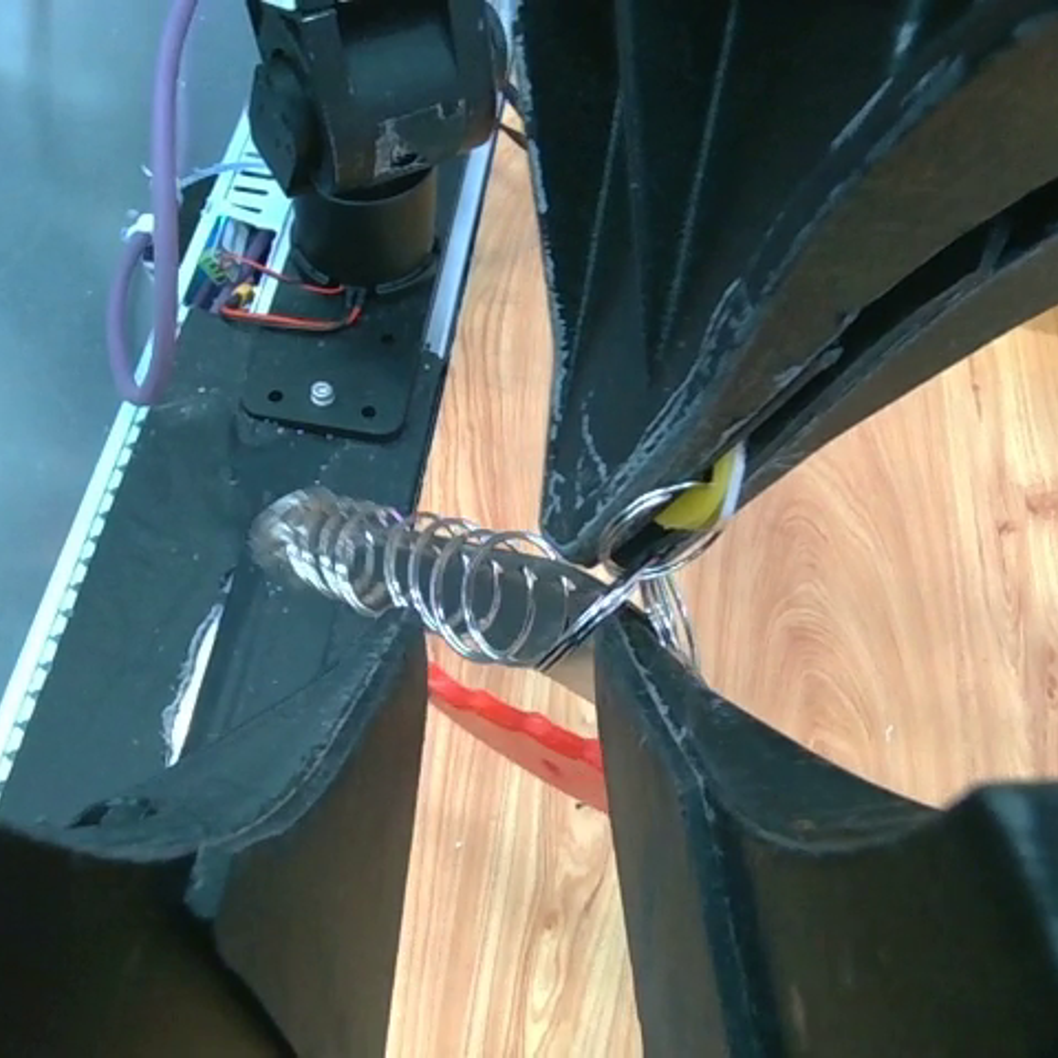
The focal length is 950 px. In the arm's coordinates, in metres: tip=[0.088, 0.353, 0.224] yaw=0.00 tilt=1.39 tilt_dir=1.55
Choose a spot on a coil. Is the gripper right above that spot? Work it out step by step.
Coil: pixel (417, 569)
Going straight down, the gripper lands at: (486, 638)
Error right in the image ~ -0.011 m
Error up in the image ~ 0.014 m
Image right, in the arm's axes = (cos(yaw), sin(yaw)) = (cos(0.00), sin(0.00)) = (1.000, 0.000)
Image up, in the arm's axes = (-sin(yaw), cos(yaw)) = (0.000, 1.000)
Move = error right * image right + error up * image up = -0.011 * (1.000, 0.000) + 0.014 * (0.000, 1.000) = (-0.011, 0.014) m
Target = tip + move = (0.088, 0.353) + (-0.011, 0.014) = (0.077, 0.367) m
Distance to move = sqrt((-0.011)**2 + 0.014**2) = 0.018 m
Lined up (within 0.02 m)? 0.018 < 0.02, so yes
